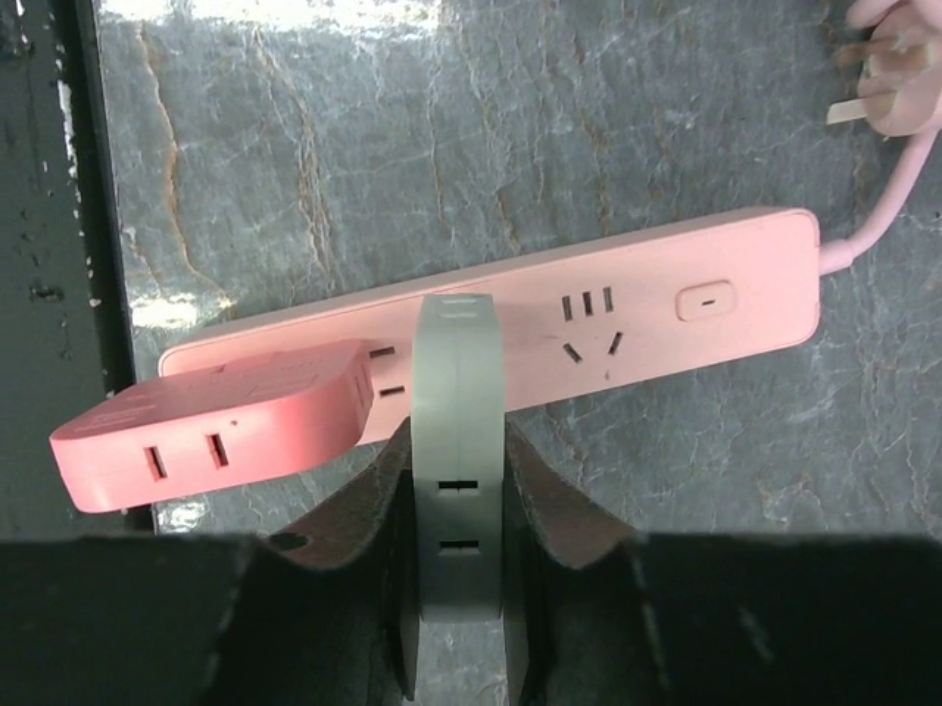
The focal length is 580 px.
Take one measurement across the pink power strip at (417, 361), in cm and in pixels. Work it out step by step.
Physical size: about 20.4 cm
Endpoints: (54, 445), (817, 270)
Apparent size = sqrt((817 - 54)^2 + (445 - 270)^2) = 783 px
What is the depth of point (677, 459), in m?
0.223
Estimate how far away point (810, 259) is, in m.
0.174
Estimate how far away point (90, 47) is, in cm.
16.6
